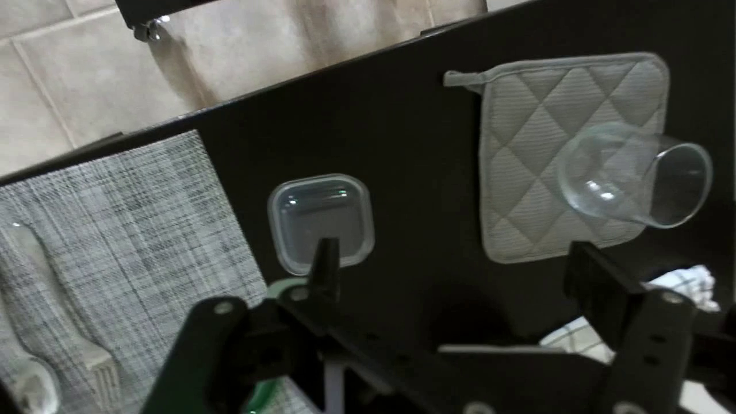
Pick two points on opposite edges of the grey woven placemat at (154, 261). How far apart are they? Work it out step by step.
Real span ≈ 19.7 cm
Opposite edges: (15, 324), (237, 224)
Span in pixels = √((237 − 15)² + (324 − 224)²) = 243 px
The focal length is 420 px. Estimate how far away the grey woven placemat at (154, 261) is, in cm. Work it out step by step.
Distance from the camera = focal length × real span / span in pixels = 420 × 19.7 / 243 = 34.0 cm
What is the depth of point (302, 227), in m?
0.391
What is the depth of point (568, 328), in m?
0.508
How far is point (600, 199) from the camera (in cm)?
41.2
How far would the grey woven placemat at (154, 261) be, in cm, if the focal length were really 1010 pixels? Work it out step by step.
Distance from the camera = focal length × real span / span in pixels = 1010 × 19.7 / 243 = 81.9 cm
